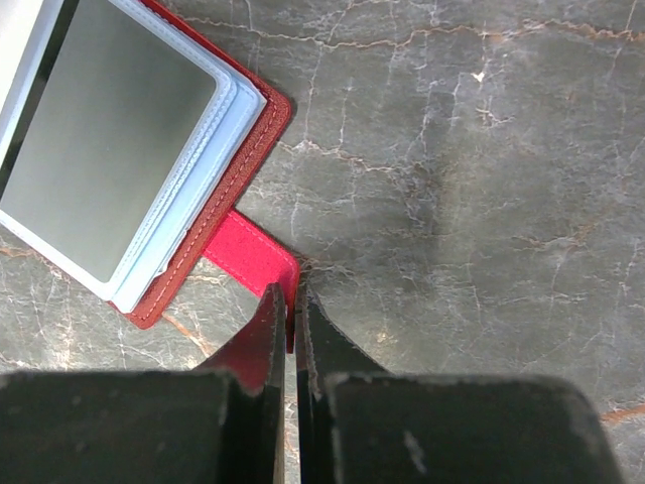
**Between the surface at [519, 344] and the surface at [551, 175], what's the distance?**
5.7 centimeters

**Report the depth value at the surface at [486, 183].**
13.7 centimeters

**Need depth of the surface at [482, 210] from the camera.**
13.9 centimeters

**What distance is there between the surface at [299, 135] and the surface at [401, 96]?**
3.3 centimeters

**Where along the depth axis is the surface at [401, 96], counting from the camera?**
13.2 centimeters

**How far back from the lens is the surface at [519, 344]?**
15.1 centimeters

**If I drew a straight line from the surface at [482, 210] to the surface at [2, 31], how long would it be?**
15.9 centimeters

